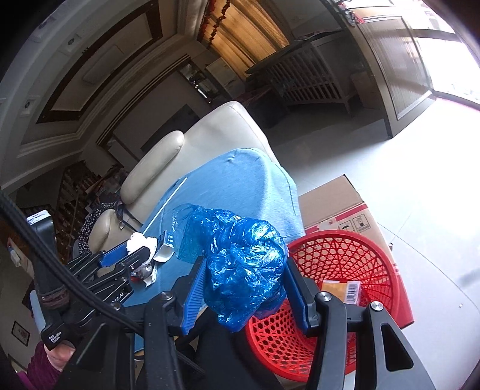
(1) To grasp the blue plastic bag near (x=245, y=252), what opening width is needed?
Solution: 54 mm
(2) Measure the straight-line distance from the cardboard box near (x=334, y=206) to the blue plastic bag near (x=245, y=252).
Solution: 433 mm
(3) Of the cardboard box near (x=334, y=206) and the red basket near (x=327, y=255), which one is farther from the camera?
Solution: the cardboard box
